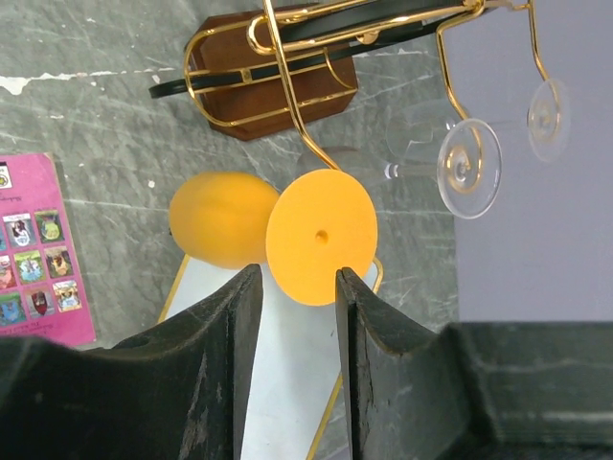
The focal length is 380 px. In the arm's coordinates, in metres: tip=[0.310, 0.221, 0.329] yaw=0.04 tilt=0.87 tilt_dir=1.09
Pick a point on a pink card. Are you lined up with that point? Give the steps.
Pink card: at (43, 301)
Where the gripper would land if lowered straight down: (214, 226)
Error right in the picture ≈ -0.124 m
Error up in the picture ≈ -0.091 m
Picture right, in the arm's axes = (cos(yaw), sin(yaw)) = (cos(0.04), sin(0.04)) = (0.999, 0.040)
Picture up, in the arm's axes = (-sin(yaw), cos(yaw)) = (-0.040, 0.999)
Move = error right × picture right + error up × picture up = -0.124 × (0.999, 0.040) + (-0.091) × (-0.040, 0.999) = (-0.120, -0.096) m
Goal = tip + move = (0.310, 0.221) + (-0.120, -0.096) = (0.190, 0.125) m
Distance to move = √((-0.120)² + (-0.096)²) = 0.154 m
Lined up (within 0.02 m)? 0.154 ≥ 0.02, so no
